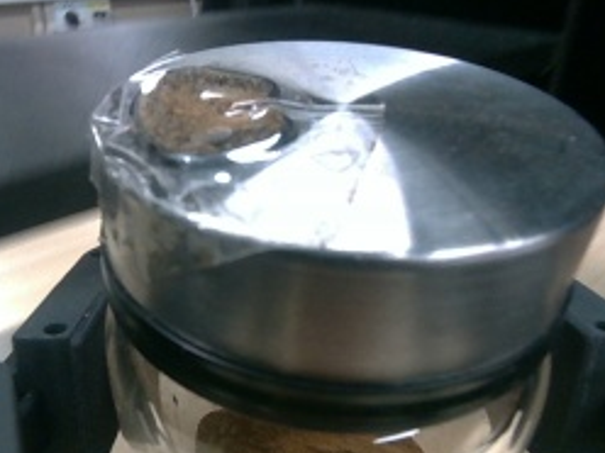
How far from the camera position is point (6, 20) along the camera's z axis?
136.5 cm

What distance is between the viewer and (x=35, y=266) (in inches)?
15.24

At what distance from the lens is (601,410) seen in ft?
0.251

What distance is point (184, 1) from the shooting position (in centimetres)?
175.7

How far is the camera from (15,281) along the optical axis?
0.369 metres
